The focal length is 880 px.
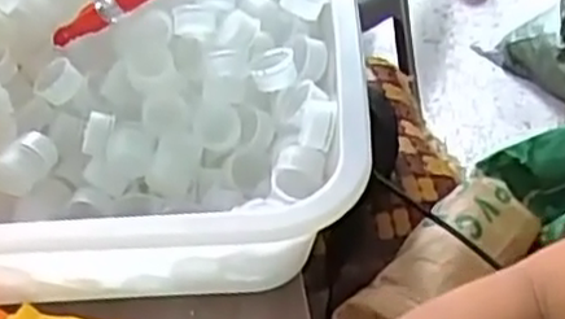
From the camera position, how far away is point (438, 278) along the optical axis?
78.5 centimetres

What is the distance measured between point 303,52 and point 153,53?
0.094 metres

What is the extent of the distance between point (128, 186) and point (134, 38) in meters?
0.097

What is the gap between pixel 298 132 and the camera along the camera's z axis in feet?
1.666

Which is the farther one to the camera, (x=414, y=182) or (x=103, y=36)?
(x=414, y=182)

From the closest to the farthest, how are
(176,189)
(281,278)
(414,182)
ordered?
(281,278) → (176,189) → (414,182)

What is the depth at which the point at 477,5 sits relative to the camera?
75.09 inches

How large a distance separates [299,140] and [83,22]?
0.173 m

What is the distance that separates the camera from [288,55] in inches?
21.13

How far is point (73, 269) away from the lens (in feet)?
1.493

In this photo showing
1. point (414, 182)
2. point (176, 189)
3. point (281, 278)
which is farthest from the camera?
point (414, 182)

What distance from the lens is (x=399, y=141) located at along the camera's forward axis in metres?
0.919

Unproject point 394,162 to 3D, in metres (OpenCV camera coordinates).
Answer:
(0.113, 0.003, 0.883)

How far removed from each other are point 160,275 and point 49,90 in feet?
0.517

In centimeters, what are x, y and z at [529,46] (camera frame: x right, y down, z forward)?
(47.3, -21.8, 167.3)

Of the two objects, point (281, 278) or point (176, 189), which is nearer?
point (281, 278)

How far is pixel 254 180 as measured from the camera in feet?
1.739

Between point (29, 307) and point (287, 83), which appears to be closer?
point (29, 307)

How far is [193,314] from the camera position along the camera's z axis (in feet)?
1.613

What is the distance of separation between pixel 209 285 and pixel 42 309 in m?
0.094

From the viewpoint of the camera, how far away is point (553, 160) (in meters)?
0.895

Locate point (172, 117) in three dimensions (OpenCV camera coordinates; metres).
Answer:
(-0.068, -0.026, 0.547)

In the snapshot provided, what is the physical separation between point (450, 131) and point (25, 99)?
1.145 m
